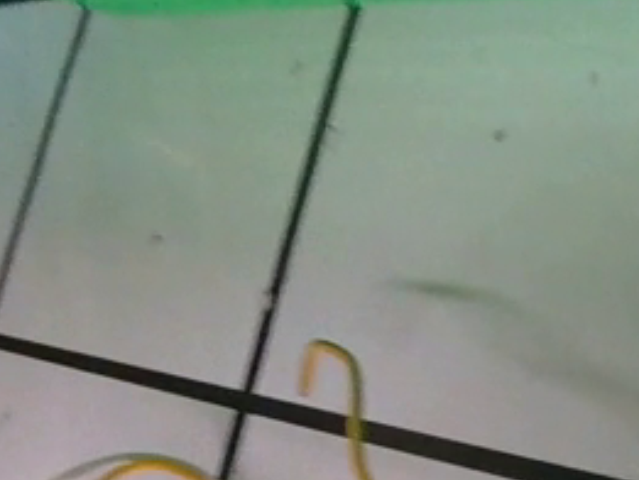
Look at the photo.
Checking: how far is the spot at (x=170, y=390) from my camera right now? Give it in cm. I'd say 20.9 cm.
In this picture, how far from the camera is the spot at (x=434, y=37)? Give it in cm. 19.2 cm, roughly.
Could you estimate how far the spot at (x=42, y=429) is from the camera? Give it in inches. It's 9.2 in away.
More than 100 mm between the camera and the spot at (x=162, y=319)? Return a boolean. True
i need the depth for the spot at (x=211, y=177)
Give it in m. It's 0.222 m away.
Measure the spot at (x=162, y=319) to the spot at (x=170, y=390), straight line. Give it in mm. The distance is about 17 mm.
